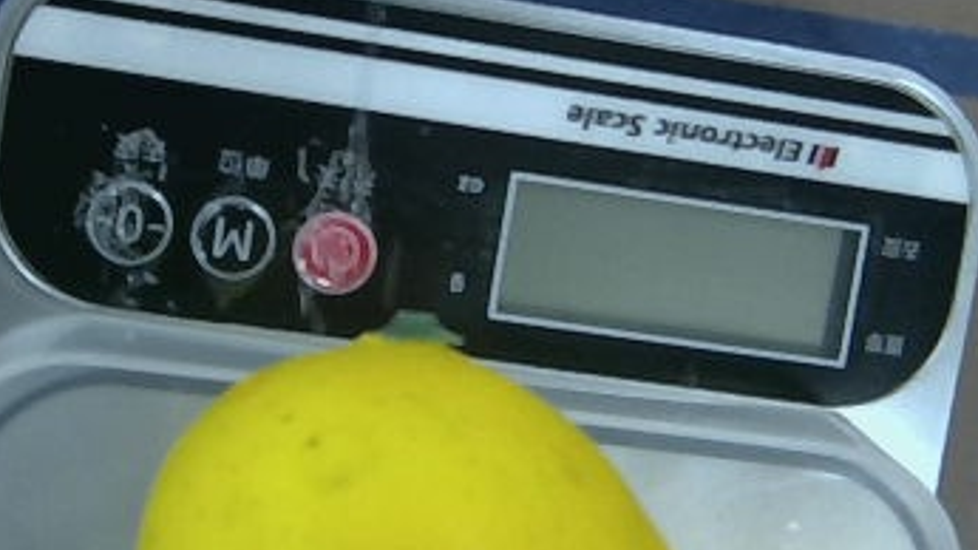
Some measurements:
For the display at 676,270, the width is 2.1 centimeters.
In camera coordinates, the display at 676,270 has a depth of 19.7 centimeters.
At its longest, the display at 676,270 measures roughly 5.5 centimeters.
